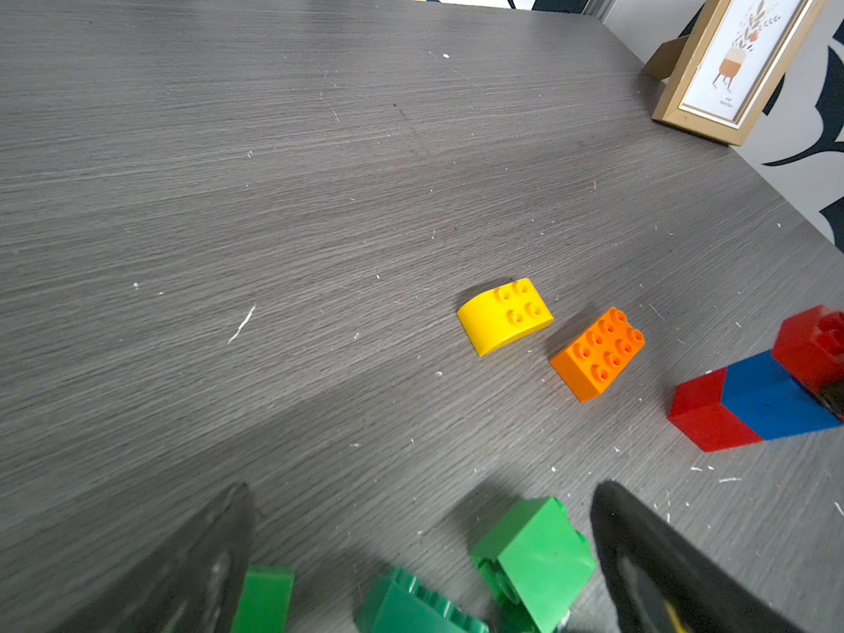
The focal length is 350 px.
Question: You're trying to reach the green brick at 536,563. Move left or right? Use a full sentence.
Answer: With respect to the fingers, the green brick at 536,563 is located on the right.

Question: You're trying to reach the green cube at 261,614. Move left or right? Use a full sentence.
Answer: With respect to the fingers, the green cube at 261,614 is located on the left.

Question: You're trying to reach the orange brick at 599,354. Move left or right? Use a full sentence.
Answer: With respect to the fingers, the orange brick at 599,354 is located on the right.

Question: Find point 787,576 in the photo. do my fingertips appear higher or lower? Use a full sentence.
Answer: In the photo, the fingertips appear higher than point 787,576.

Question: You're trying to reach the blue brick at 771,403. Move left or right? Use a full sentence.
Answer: With respect to the fingers, the blue brick at 771,403 is located on the right.

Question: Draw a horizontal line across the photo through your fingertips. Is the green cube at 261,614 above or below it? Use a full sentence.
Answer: In the photo, the green cube at 261,614 is below the fingertips.

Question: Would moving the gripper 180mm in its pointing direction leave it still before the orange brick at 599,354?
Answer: no

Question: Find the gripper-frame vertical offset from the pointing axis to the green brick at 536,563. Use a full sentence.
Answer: In gripper coordinates, the vertical correction needed to align with the green brick at 536,563 is 2.8in down.

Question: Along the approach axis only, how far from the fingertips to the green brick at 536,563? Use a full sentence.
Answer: Only counting the approach direction, the green brick at 536,563 is forward of the fingertip plane by 1.0in.

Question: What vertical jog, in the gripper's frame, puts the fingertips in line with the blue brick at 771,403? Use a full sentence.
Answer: In gripper coordinates, the vertical correction needed to align with the blue brick at 771,403 is 1.9in down.

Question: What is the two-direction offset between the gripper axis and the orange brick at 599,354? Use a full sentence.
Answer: The sideways and vertical offset from the gripper's axis to the orange brick at 599,354 is 4.7in to the right and 1.7in down.

